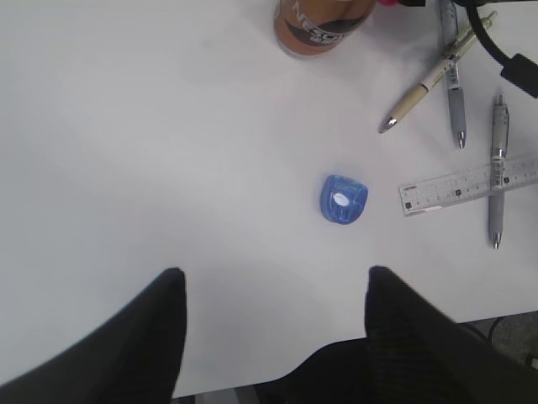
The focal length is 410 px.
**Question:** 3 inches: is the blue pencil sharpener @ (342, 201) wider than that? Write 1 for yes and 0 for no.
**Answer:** 0

